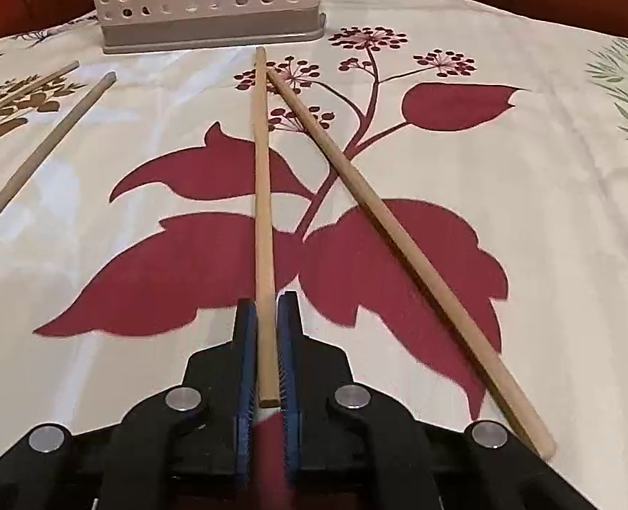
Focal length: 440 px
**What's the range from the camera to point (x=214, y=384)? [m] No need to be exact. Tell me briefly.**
Approximately 0.09 m.

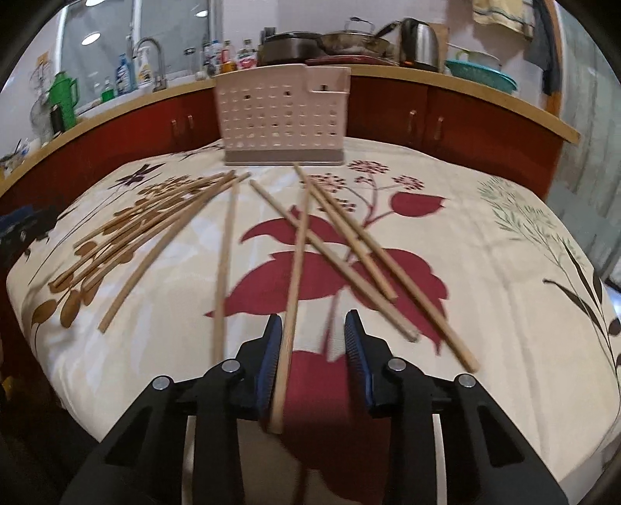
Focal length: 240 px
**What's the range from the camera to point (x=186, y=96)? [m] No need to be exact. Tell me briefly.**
Approximately 0.61 m.

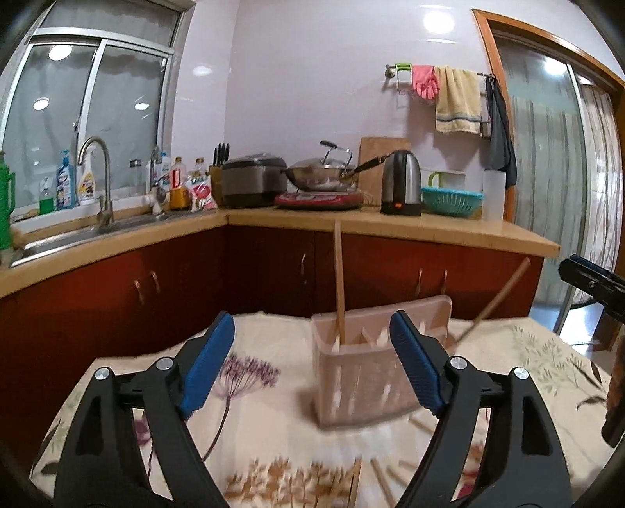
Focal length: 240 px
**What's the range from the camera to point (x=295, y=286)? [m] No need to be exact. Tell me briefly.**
Approximately 0.81 m.

